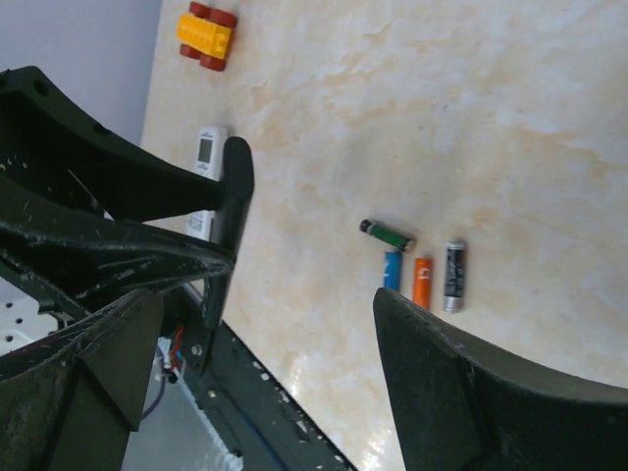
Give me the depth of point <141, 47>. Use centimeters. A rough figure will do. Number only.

68

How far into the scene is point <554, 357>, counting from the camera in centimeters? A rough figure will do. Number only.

23

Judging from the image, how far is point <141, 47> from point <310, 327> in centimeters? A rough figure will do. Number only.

57

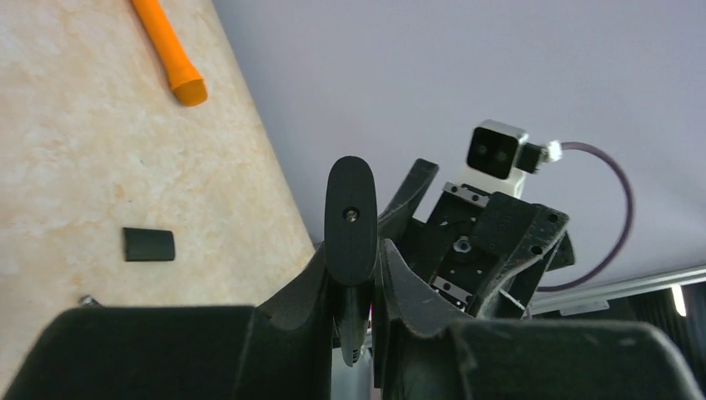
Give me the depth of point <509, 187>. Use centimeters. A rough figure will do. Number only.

31

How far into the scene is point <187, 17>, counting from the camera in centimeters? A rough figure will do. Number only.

65

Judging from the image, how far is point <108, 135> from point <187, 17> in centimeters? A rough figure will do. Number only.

34

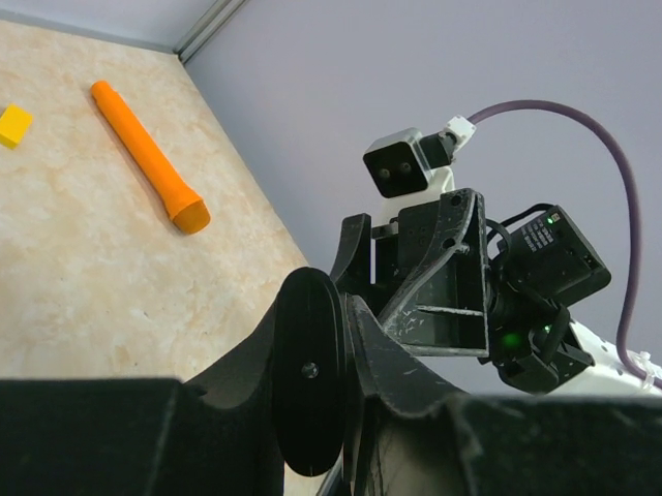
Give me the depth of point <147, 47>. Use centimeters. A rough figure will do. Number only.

79

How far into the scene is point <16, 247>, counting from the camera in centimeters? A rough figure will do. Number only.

41

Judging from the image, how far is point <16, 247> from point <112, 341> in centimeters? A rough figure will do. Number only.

13

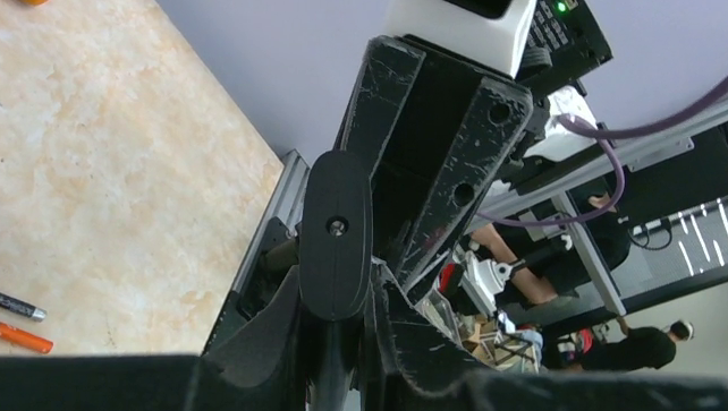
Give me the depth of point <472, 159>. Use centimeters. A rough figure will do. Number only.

19

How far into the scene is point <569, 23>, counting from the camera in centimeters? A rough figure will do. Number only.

25

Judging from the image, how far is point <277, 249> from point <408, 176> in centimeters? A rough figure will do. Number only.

49

